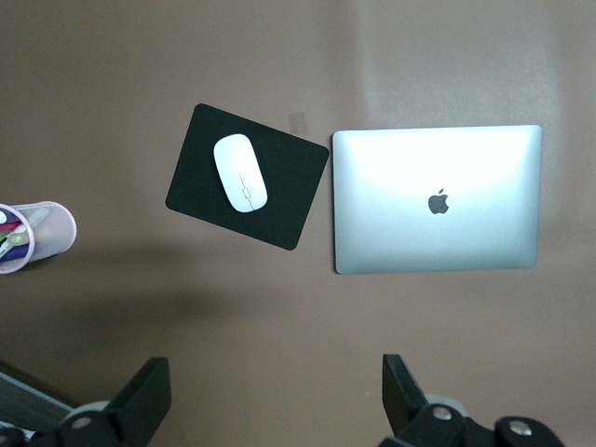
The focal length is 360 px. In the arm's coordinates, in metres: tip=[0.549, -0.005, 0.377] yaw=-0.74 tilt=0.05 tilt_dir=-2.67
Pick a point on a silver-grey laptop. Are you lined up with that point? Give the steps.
Silver-grey laptop: pixel (429, 199)
Where the gripper would land: (298, 234)
Gap right in the image ≈ 0.193 m
Gap up in the image ≈ 0.049 m
Image right, in the arm's axes = (cos(yaw), sin(yaw)) = (cos(-0.74), sin(-0.74)) = (0.738, -0.674)
Image up, in the arm's axes = (-sin(yaw), cos(yaw)) = (0.674, 0.738)
Move = gap right × image right + gap up × image up = 0.193 × (0.738, -0.674) + 0.049 × (0.674, 0.738) = (0.175, -0.094) m
New position = tip + move = (0.549, -0.005) + (0.175, -0.094) = (0.724, -0.099) m
Distance to move = √(0.175² + (-0.094)²) = 0.199 m
Lined up (within 0.02 m)? 0.199 ≥ 0.02, so no
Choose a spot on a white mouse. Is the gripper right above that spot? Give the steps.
White mouse: pixel (237, 163)
Where the gripper would land: (298, 234)
Gap right in the image ≈ -0.084 m
Gap up in the image ≈ 0.106 m
Image right, in the arm's axes = (cos(yaw), sin(yaw)) = (cos(-0.74), sin(-0.74)) = (0.738, -0.674)
Image up, in the arm's axes = (-sin(yaw), cos(yaw)) = (0.674, 0.738)
Move = gap right × image right + gap up × image up = -0.084 × (0.738, -0.674) + 0.106 × (0.674, 0.738) = (0.009, 0.135) m
New position = tip + move = (0.549, -0.005) + (0.009, 0.135) = (0.558, 0.130) m
Distance to move = √(0.009² + 0.135²) = 0.135 m
Lined up (within 0.02 m)? 0.135 ≥ 0.02, so no
